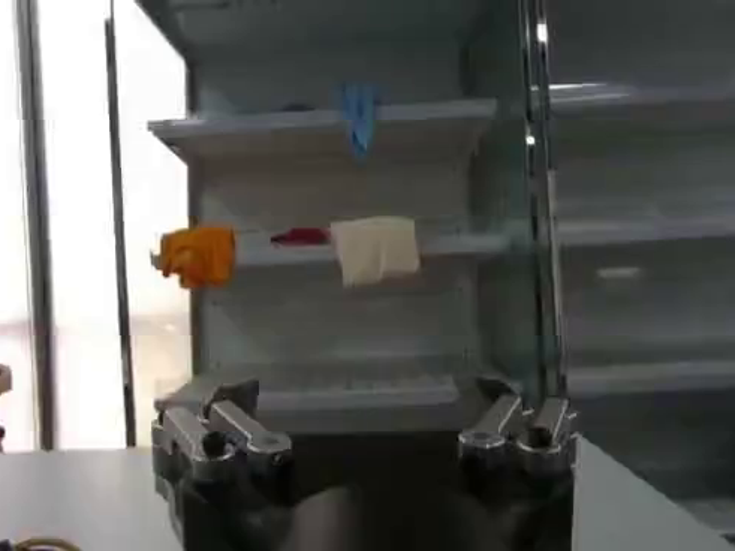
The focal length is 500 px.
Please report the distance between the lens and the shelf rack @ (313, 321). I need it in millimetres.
1569 millimetres.
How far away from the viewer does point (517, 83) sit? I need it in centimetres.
115.3 centimetres.
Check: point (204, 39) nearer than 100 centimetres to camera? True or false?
False.
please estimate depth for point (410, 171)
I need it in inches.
63.2 inches.
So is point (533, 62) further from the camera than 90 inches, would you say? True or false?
False.
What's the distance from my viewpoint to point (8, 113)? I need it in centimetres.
185.1 centimetres.
